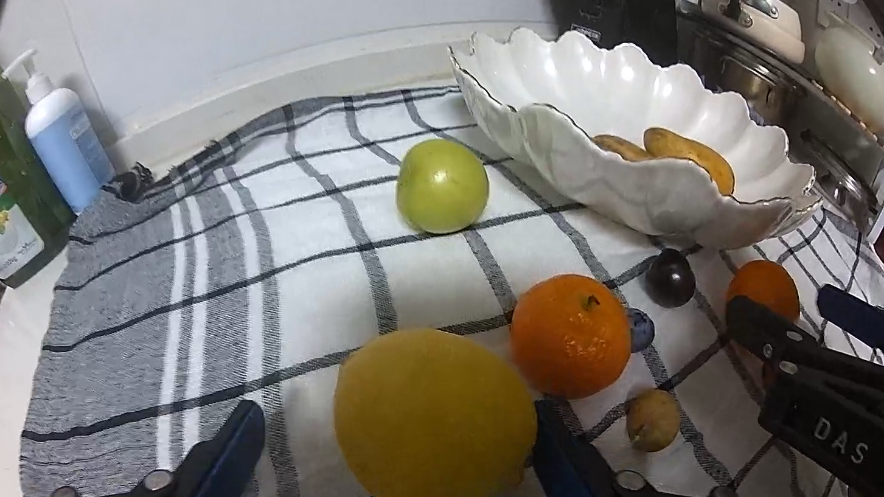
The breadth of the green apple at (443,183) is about 1.8 in.
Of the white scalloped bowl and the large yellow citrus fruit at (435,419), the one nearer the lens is the large yellow citrus fruit.
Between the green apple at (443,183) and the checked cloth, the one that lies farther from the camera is the checked cloth.
